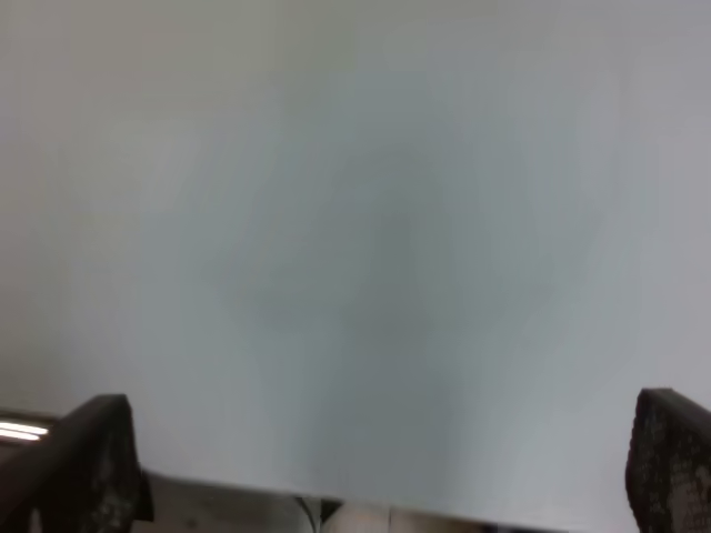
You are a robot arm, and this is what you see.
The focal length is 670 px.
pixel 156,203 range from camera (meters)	0.371
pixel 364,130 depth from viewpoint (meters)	0.370
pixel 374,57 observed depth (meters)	0.370
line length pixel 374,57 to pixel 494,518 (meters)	0.258
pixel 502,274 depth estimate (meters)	0.369
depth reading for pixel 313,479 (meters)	0.369
